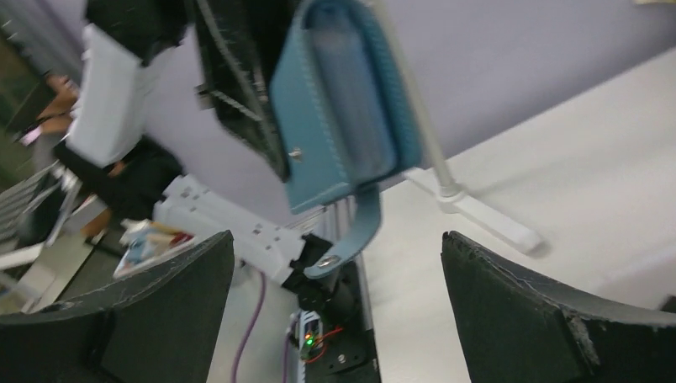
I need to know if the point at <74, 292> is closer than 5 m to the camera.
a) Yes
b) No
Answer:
a)
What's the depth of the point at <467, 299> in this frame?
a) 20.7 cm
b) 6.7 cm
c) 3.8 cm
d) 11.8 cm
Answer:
d)
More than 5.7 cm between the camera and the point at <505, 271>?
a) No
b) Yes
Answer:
b)
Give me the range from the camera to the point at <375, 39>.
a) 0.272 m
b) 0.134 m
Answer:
b)
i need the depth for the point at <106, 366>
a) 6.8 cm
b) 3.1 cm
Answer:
a)
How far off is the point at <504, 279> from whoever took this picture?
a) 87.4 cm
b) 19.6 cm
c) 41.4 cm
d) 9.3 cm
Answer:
d)
